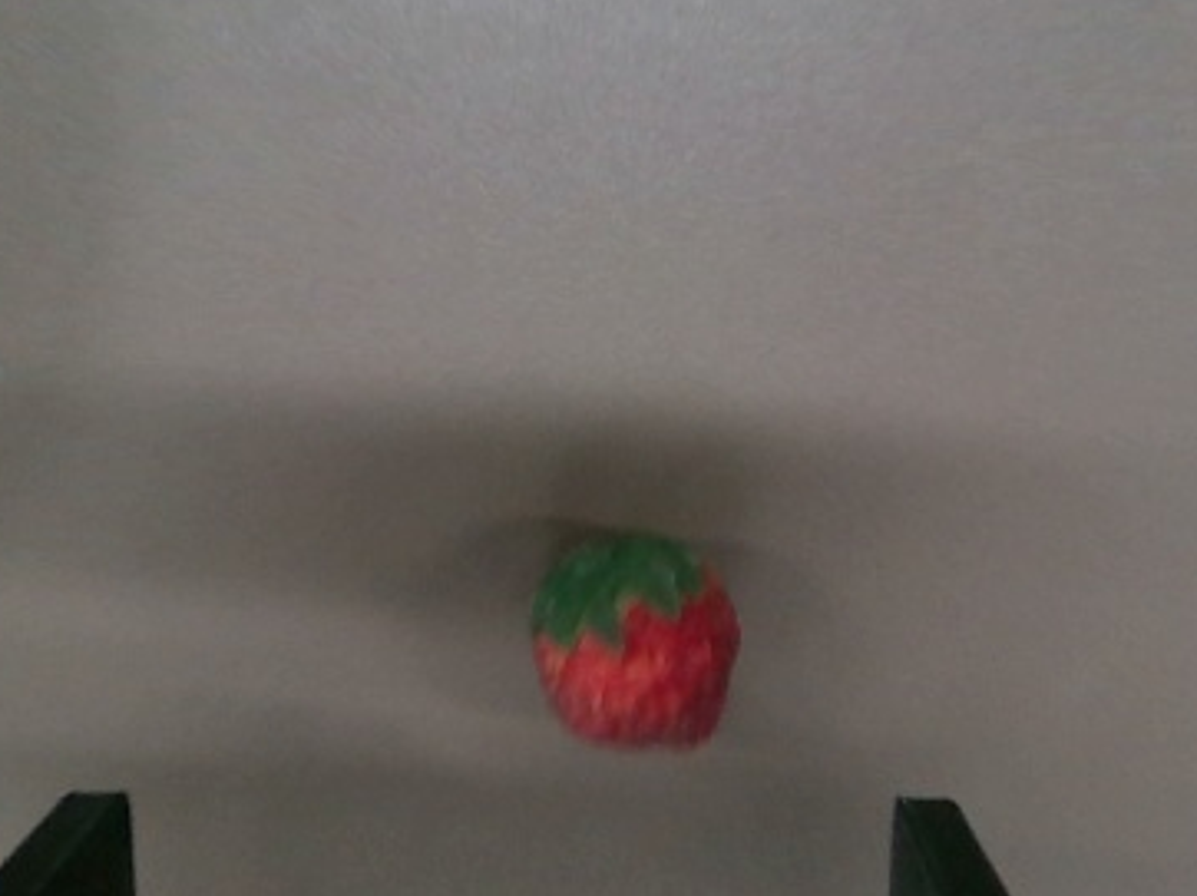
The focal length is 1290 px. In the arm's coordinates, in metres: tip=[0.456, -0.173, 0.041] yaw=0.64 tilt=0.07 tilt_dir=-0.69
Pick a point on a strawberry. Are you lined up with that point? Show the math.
Strawberry: at (636, 643)
Going straight down, the gripper lands at: (529, 665)
Offset right in the picture ≈ 0.017 m
Offset up in the picture ≈ 0.016 m
Picture right, in the arm's axes = (cos(yaw), sin(yaw)) = (cos(0.64), sin(0.64)) = (0.802, 0.597)
Picture up, in the arm's axes = (-sin(yaw), cos(yaw)) = (-0.597, 0.802)
Move = offset right * picture right + offset up * picture up = 0.017 * (0.802, 0.597) + 0.016 * (-0.597, 0.802) = (0.004, 0.023) m
New position = tip + move = (0.456, -0.173) + (0.004, 0.023) = (0.460, -0.150) m
Length of the move = sqrt(0.004^2 + 0.023^2) = 0.023 m
Lined up (within 0.02 m)? 0.023 >= 0.02, so no
